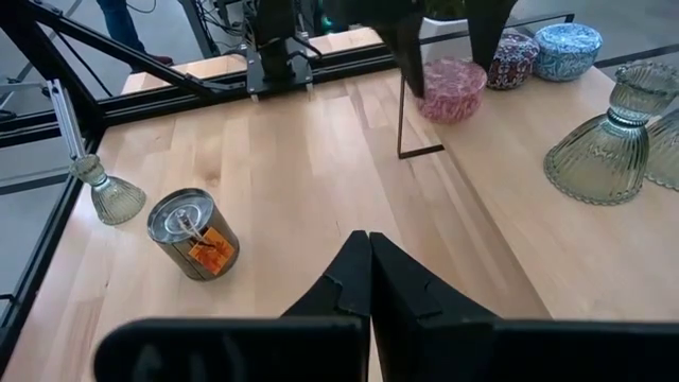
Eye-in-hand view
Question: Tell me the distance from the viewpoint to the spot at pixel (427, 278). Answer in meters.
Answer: Roughly 0.07 meters.

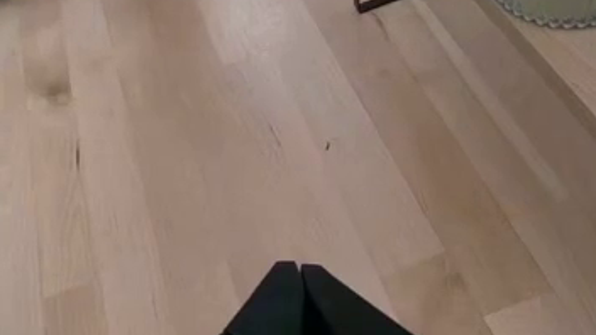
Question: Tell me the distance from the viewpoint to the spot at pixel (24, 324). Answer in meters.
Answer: Roughly 0.38 meters.

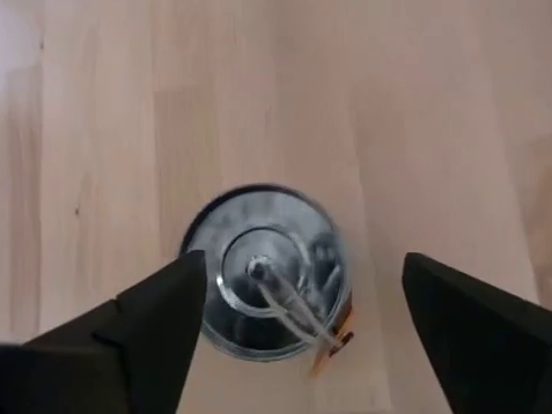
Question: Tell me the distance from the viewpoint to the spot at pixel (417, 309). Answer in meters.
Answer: Roughly 0.10 meters.

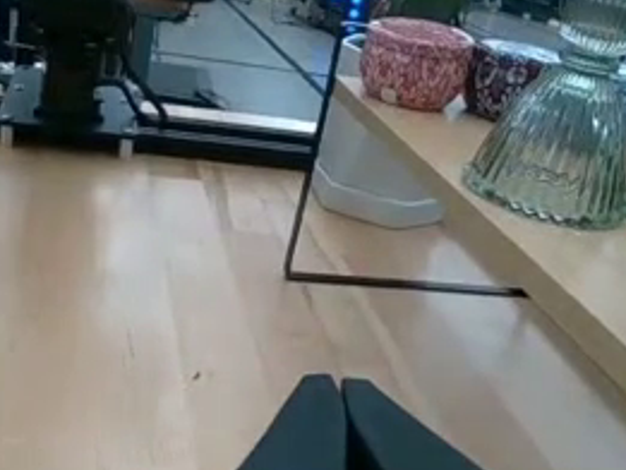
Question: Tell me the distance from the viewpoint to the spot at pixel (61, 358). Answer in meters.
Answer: Roughly 0.41 meters.

